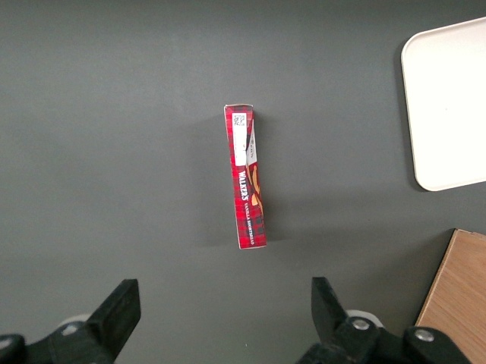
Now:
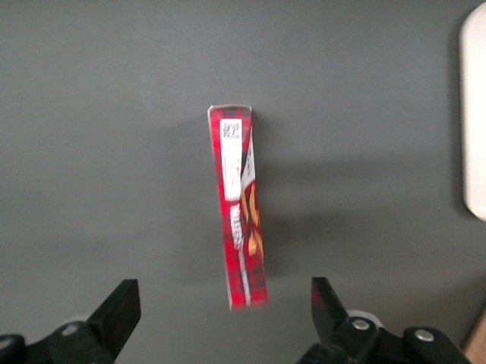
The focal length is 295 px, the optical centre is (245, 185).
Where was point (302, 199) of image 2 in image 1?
[293, 177]
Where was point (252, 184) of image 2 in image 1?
[254, 164]
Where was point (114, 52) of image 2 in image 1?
[156, 72]
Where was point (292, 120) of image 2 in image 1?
[283, 118]
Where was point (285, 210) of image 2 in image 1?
[280, 186]
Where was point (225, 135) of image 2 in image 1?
[235, 123]
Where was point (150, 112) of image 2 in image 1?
[181, 114]
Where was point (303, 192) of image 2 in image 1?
[293, 172]
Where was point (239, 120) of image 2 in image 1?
[244, 114]
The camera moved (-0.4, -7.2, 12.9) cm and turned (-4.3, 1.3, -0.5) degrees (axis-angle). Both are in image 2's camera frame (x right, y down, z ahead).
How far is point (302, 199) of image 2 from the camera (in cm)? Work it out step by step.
Same point in image 1: (293, 177)
Lens distortion: small
With the camera's turn undone = (293, 177) rotated by (4.3, -1.3, 0.5) degrees = (287, 155)
Disparity in y = 155 − 199 = -44 px
Pixels from centre = 155 − 185 = -30 px
Depth = (focal length × move down − pixels from centre × move ahead) ÷ disparity = (295 × (-7.2) − (-30) × 12.9) ÷ (-44) = (-2124 − (-387)) ÷ (-44) = -1737 ÷ (-44) = 39.5 cm
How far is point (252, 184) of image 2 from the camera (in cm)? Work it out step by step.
Same point in image 1: (254, 164)
Lens distortion: small
With the camera's turn undone = (254, 164) rotated by (4.3, -1.3, 0.5) degrees = (248, 142)
Disparity in y = 142 − 184 = -42 px
Pixels from centre = 142 − 185 = -43 px
Depth = (focal length × move down − pixels from centre × move ahead) ÷ disparity = (295 × (-7.2) − (-43) × 12.9) ÷ (-42) = (-2124 − (-554.7)) ÷ (-42) = -1569.3 ÷ (-42) = 37.4 cm
